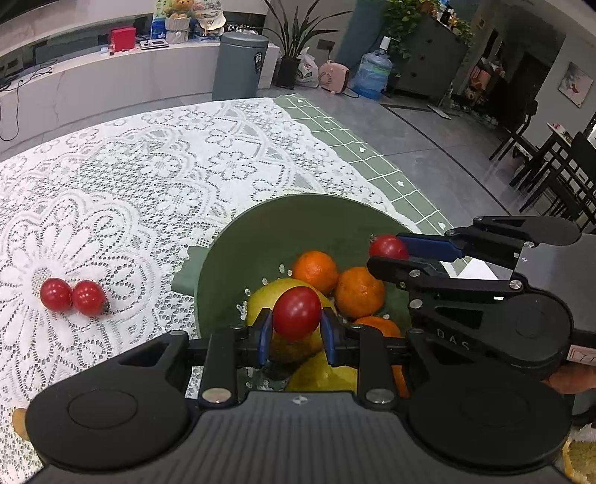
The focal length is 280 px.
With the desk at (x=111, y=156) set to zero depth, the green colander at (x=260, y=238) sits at -9.6 cm.
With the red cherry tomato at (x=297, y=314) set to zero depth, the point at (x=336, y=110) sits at 152.7 cm.
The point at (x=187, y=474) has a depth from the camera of 3.5 cm.
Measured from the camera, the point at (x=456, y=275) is 34.1 cm away.
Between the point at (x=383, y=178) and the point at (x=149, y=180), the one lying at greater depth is the point at (x=383, y=178).
